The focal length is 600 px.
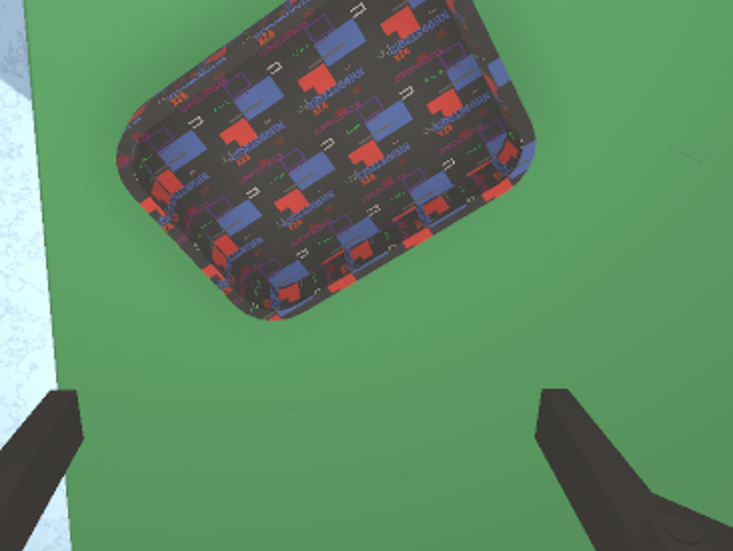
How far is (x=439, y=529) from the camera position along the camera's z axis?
1.819 feet

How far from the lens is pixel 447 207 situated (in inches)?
13.77

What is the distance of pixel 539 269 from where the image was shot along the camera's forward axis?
1.354ft

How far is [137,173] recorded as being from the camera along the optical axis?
1.002 ft

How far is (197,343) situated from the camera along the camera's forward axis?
1.310ft

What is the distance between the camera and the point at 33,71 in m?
0.29

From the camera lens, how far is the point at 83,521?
1.562 feet

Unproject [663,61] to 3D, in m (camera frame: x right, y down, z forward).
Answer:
(0.167, -0.122, 0.345)

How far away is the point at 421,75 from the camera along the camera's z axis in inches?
12.68
